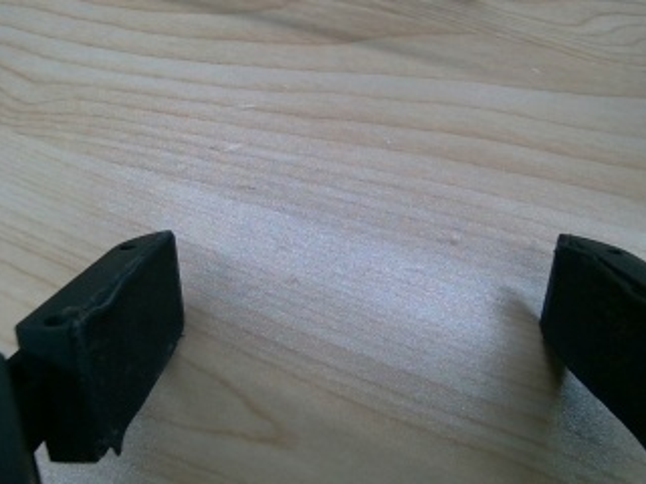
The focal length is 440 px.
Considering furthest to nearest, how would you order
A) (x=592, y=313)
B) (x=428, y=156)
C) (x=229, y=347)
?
(x=428, y=156), (x=229, y=347), (x=592, y=313)

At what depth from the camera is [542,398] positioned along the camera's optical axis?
0.09 metres

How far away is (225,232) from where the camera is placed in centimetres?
11.1

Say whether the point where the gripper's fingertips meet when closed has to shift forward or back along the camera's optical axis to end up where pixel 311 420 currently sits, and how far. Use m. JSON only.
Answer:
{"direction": "back", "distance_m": 0.021}

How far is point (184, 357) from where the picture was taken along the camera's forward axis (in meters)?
0.10

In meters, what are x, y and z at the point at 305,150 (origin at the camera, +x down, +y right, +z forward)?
(-0.026, -0.005, 0.122)

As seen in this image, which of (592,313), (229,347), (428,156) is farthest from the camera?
(428,156)

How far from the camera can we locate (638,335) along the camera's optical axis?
0.06 metres

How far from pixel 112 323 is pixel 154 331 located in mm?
15

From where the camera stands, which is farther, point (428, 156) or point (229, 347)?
point (428, 156)

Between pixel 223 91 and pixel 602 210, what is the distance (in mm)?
111

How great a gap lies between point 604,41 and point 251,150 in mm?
121

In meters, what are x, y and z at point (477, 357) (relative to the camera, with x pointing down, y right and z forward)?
(0.026, 0.034, 0.096)

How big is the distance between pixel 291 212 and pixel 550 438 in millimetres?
77

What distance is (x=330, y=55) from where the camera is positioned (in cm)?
13.9

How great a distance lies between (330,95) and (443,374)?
8.5 centimetres

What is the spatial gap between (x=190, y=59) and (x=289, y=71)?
0.105 ft

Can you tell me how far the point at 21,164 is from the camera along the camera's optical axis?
12.0cm

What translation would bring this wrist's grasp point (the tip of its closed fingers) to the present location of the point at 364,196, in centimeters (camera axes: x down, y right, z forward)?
(-1.8, 0.1, 0.3)

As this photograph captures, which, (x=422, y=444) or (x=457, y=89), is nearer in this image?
(x=422, y=444)

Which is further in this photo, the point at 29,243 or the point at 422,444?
the point at 29,243

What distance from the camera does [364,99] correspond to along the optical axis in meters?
0.13

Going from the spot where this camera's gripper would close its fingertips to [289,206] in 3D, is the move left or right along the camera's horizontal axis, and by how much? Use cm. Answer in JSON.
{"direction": "left", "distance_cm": 1.8}

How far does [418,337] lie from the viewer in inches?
3.88

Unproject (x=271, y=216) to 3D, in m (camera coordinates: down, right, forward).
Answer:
(-0.006, -0.013, 0.113)

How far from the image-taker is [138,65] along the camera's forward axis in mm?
137

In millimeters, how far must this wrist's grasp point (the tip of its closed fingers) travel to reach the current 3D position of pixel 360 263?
6
